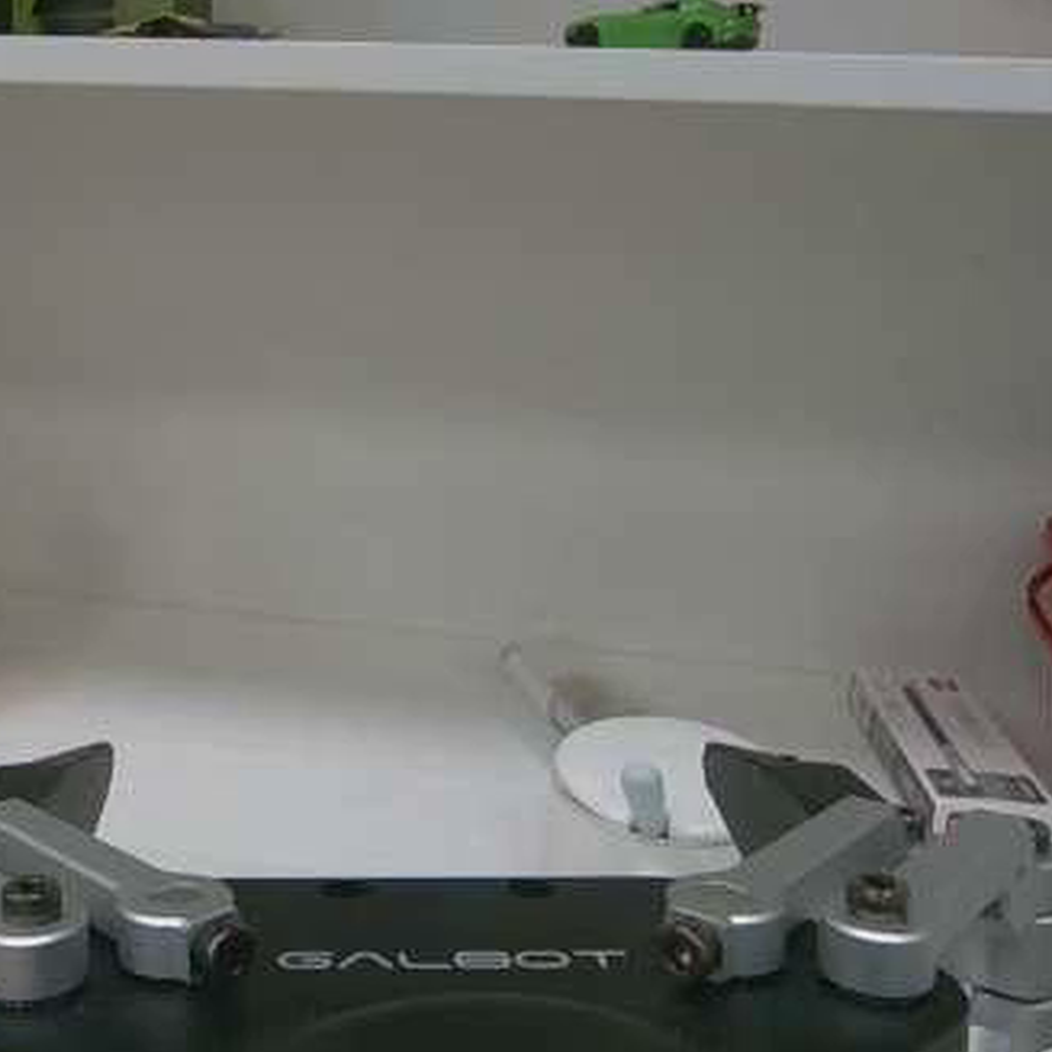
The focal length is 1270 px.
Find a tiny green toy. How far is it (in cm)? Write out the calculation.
Pixel: (680, 24)
Endpoints: (577, 21), (761, 25)
Size in the image = sqrt((761 - 577)^2 + (25 - 21)^2) = 184 px
Actual size: about 7.6 cm
Depth = focal length * actual size / size in the image = 1270 * 7.6 / 184 = 52.5 cm
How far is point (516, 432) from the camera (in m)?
0.76
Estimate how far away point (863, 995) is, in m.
0.13
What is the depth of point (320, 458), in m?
0.79
